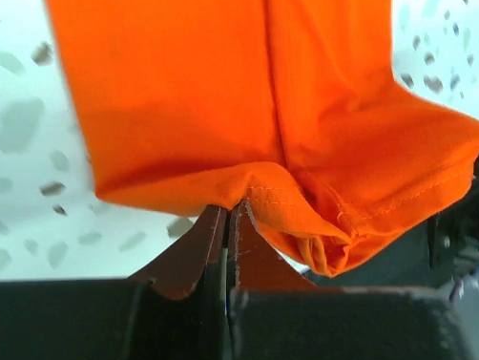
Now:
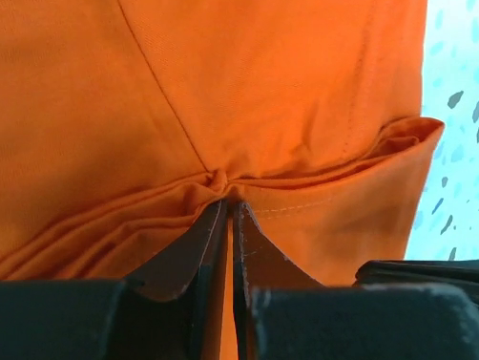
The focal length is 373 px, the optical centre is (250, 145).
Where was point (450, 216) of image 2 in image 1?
out of view
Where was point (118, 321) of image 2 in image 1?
on the gripper
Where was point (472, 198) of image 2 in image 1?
out of view
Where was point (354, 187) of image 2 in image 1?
out of view
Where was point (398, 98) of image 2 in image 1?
out of view
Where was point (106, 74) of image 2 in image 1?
out of view
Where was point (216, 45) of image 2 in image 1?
out of view
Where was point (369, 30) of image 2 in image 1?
out of view
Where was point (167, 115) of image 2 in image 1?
out of view
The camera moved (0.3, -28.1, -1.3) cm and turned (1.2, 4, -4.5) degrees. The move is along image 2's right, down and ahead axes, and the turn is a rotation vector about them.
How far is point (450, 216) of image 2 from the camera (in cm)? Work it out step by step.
Same point in image 1: out of view, so can't triangulate
Estimated depth ≈ 30.6 cm
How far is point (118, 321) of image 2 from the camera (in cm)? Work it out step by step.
Same point in image 1: it moves with the camera, so can't triangulate
Estimated depth ≈ 3.1 cm
